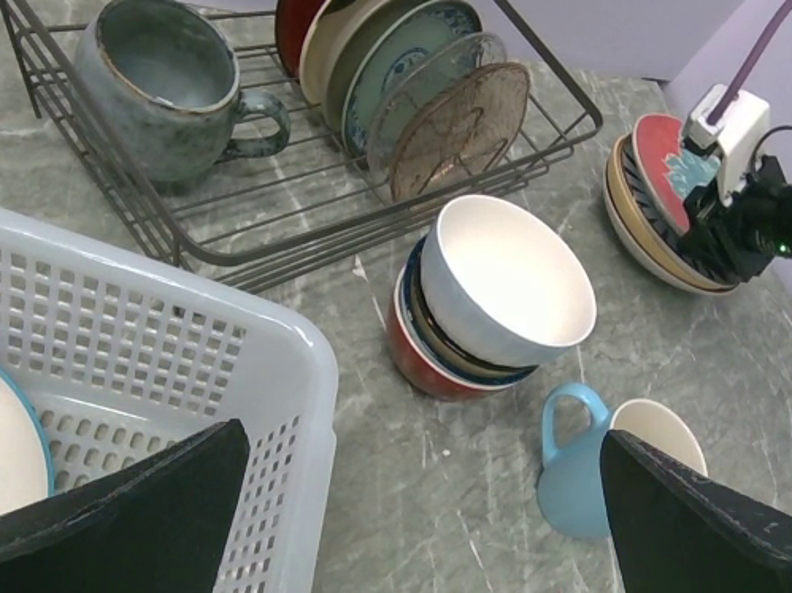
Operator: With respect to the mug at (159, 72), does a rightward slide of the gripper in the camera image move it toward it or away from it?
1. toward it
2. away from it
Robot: 2
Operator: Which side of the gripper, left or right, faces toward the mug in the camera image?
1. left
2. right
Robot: 1
